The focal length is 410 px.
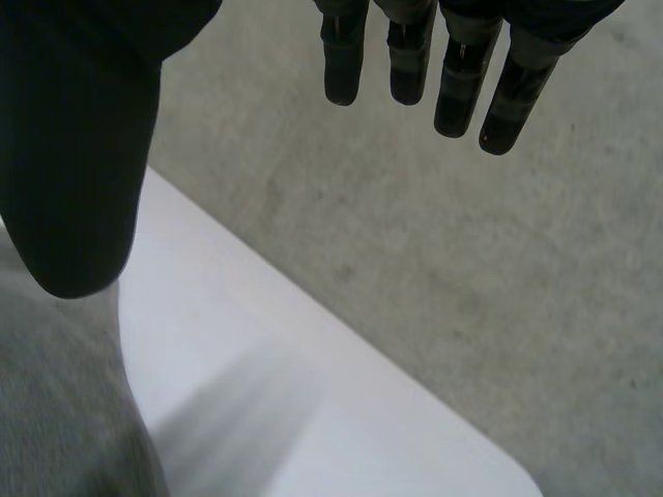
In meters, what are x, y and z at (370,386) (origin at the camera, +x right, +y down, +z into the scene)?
(0.059, 0.197, 0.566)

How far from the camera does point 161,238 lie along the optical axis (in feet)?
1.91

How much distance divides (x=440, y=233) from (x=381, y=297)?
5.58 inches

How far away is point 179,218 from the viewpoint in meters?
0.66

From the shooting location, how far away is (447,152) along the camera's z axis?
610mm

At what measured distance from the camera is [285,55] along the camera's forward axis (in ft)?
2.15

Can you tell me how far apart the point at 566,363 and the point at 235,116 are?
65.8cm

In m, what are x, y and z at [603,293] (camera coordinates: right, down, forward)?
(0.394, 0.069, 0.578)

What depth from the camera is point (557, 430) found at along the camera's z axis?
0.62m

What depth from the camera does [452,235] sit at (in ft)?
2.06

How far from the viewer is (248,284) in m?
0.62

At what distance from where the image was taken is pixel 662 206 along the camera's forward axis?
541 mm

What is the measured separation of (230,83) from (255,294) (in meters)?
0.36

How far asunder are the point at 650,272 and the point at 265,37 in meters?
0.67

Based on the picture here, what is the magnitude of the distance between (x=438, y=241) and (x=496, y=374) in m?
0.23

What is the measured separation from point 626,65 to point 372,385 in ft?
1.78

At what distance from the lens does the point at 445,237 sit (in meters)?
0.63

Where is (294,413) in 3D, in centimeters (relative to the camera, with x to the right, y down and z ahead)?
(-3.5, 17.8, 42.9)
